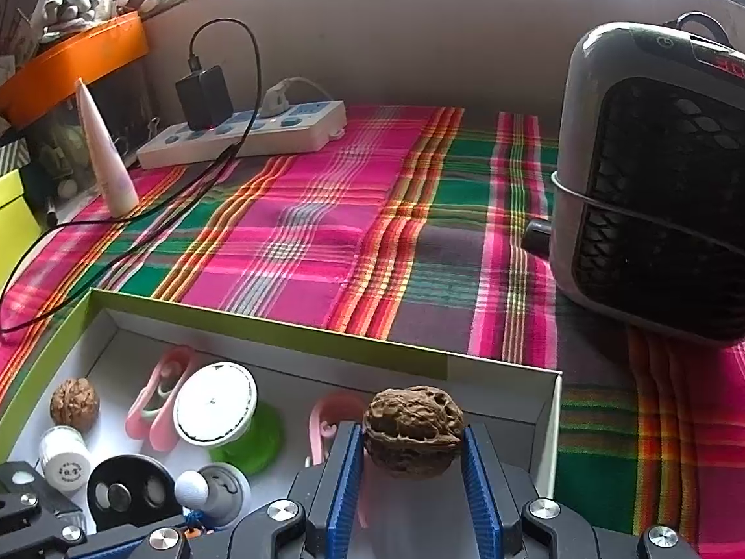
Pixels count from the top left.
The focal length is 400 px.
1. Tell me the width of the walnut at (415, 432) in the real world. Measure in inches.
1.1 in.
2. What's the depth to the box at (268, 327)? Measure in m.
0.146 m.
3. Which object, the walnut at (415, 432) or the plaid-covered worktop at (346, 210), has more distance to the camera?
The plaid-covered worktop.
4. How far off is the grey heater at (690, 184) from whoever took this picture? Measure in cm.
10.9 cm.
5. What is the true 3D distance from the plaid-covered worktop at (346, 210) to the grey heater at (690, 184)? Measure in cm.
20.3 cm.
